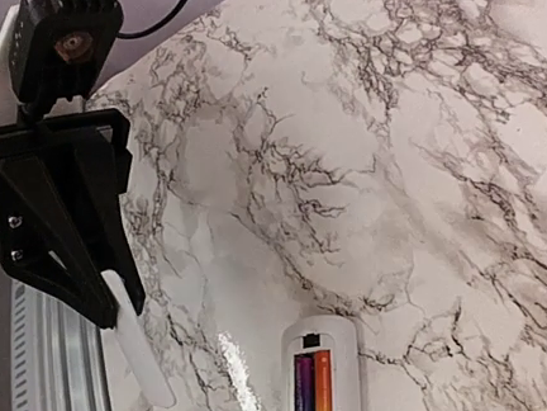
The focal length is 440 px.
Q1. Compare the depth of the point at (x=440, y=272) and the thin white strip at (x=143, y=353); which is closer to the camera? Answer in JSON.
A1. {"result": "thin white strip at (x=143, y=353)"}

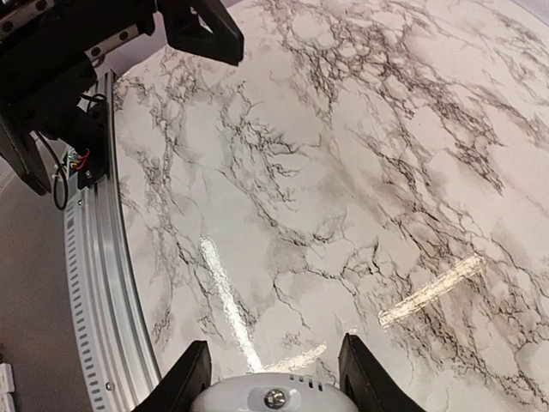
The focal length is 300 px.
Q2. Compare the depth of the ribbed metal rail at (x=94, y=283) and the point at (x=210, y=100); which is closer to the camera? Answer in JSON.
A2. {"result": "ribbed metal rail at (x=94, y=283)"}

